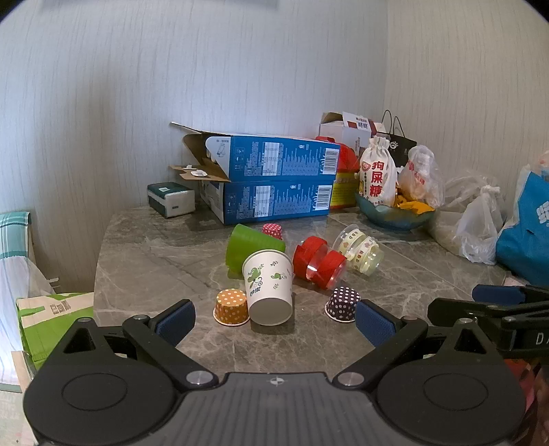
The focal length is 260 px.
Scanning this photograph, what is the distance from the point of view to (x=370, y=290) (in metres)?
0.382

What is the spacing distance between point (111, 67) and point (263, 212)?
59.3cm

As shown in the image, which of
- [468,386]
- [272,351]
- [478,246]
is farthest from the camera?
[478,246]

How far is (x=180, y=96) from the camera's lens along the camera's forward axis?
0.603 meters

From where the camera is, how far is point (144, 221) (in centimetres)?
56.5

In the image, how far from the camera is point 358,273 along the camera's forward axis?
16.79 inches

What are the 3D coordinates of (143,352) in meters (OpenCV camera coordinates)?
(-0.043, 0.035, 0.070)

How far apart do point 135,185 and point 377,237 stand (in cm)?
66.6

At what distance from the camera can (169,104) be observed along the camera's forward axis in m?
0.597

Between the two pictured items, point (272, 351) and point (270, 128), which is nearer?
point (272, 351)

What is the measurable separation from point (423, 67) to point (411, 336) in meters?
1.194

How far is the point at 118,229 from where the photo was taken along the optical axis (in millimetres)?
515

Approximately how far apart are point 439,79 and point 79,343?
122.2 cm

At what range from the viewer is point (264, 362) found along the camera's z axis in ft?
0.819

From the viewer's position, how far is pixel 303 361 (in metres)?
0.254

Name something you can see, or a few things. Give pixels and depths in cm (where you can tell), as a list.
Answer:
- tissue pack (171, 199): 58.0 cm
- blue bag (528, 230)
- green cup (250, 246)
- grey marble table (144, 260): 41.0 cm
- blue bowl (394, 214): 57.8 cm

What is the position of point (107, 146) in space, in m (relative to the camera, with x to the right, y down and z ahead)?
(-0.455, -0.267, 0.553)

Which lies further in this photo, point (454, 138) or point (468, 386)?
point (454, 138)
